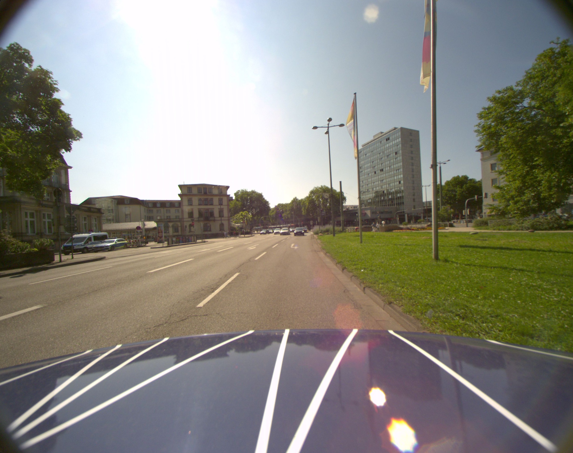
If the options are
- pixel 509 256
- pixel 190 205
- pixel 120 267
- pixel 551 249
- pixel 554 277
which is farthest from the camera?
pixel 190 205

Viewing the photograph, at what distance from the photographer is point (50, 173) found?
11.1 metres

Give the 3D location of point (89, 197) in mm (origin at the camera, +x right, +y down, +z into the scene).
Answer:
(-72188, -11183, 73227)

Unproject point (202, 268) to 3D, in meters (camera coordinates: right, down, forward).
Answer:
(-3.62, 1.70, 8.61)

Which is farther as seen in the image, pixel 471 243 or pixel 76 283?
pixel 471 243

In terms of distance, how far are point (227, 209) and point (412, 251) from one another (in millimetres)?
60181

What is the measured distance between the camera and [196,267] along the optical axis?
894 cm

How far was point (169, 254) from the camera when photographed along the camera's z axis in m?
15.3

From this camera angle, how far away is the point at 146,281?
6726mm

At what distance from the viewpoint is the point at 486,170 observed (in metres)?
49.8

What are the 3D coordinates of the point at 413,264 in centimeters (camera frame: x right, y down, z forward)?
(433, 122, 694)

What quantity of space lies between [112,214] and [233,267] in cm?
8861

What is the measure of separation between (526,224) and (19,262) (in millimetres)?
37917

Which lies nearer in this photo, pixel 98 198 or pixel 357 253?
pixel 357 253

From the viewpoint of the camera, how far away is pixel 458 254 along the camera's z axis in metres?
8.03

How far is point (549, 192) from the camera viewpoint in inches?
715

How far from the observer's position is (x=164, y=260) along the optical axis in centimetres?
1197

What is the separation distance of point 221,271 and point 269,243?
504 inches

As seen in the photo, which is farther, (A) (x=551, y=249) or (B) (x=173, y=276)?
(A) (x=551, y=249)

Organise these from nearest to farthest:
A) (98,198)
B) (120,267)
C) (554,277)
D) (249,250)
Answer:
(554,277), (120,267), (249,250), (98,198)

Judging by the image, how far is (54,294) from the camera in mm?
5884

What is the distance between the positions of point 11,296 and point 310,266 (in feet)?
31.6

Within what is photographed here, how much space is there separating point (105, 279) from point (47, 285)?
1.75 meters
